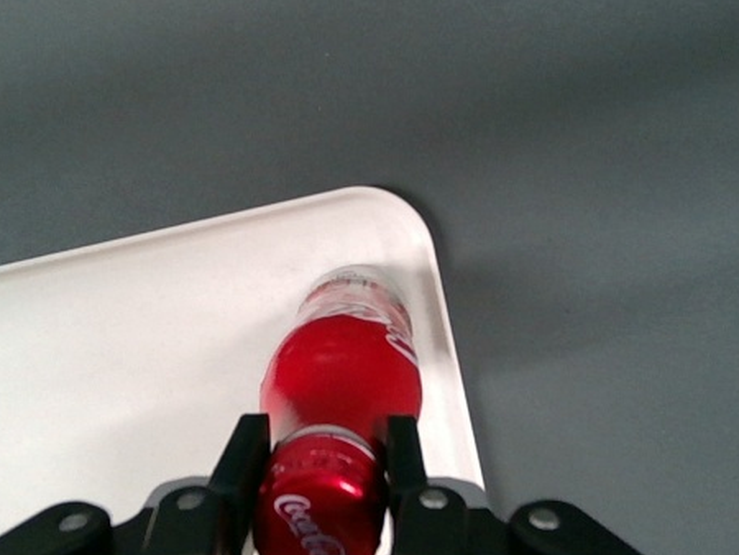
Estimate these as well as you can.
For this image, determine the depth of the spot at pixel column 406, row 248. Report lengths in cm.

Roughly 30.2 centimeters.

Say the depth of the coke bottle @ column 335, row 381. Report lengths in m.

Roughly 0.178 meters.

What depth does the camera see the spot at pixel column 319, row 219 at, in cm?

Roughly 30.2 centimeters.

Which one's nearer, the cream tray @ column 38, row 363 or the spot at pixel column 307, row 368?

The spot at pixel column 307, row 368.

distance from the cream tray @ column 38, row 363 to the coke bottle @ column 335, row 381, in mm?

Roughly 210 millimeters.

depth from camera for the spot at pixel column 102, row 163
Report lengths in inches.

Roughly 11.9 inches.

